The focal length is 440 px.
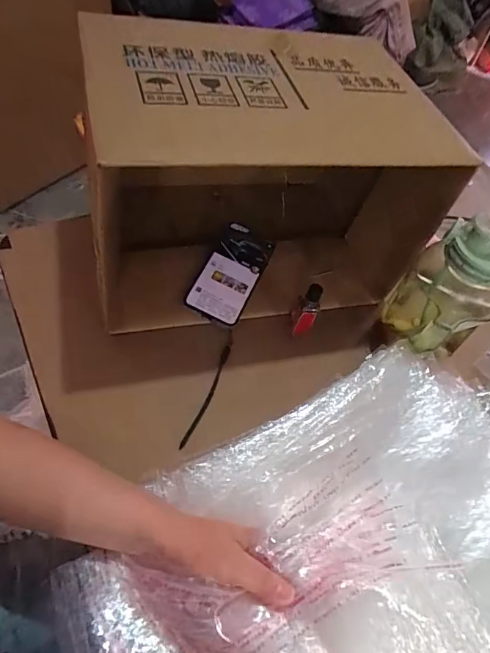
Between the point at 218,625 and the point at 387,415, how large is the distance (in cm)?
26.2

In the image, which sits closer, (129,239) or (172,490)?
(172,490)

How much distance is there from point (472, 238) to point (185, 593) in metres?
0.433

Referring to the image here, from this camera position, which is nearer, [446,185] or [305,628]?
[305,628]

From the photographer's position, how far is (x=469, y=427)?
49.3 centimetres

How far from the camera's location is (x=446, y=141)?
0.575m

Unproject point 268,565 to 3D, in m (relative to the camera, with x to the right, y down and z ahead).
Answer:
(0.019, 0.197, 0.365)

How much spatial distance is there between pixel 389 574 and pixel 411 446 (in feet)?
0.539

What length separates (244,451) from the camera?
0.461m

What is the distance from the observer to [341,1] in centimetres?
210.0

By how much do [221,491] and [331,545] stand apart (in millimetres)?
122

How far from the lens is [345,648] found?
1.124ft

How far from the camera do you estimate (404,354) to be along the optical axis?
528mm

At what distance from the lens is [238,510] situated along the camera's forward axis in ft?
1.387

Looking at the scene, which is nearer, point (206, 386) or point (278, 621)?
point (278, 621)

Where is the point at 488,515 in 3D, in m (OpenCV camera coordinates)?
(0.245, 0.190, 0.443)

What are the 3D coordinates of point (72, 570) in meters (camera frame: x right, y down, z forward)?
(-0.155, 0.220, 0.398)

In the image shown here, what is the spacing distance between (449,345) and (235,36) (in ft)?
1.543

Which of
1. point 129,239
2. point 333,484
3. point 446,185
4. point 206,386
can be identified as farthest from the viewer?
point 129,239

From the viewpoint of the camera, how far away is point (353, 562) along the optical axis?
1.140 ft

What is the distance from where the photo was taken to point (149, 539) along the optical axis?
37.8 centimetres

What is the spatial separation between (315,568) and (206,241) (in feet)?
1.414

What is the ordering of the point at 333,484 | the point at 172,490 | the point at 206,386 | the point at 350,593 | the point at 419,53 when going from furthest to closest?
the point at 419,53 → the point at 206,386 → the point at 172,490 → the point at 333,484 → the point at 350,593
